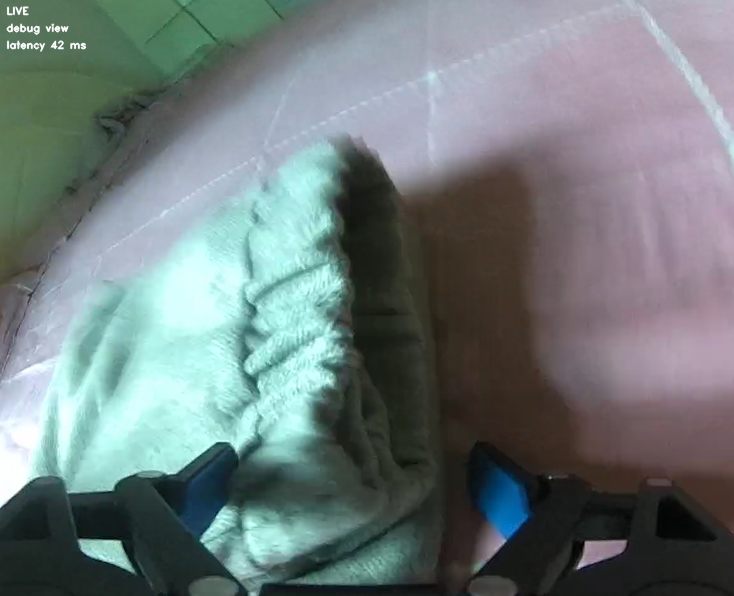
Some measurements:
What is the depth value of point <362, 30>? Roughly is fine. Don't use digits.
Five hundred fifty-four millimetres
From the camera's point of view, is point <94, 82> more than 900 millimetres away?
Yes
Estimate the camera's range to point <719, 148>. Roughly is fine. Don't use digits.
One hundred seventy-two millimetres
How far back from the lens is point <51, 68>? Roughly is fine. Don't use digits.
One thousand three hundred eighty-eight millimetres
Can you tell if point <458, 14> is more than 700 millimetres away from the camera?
No
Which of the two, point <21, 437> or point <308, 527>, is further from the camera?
Point <21, 437>
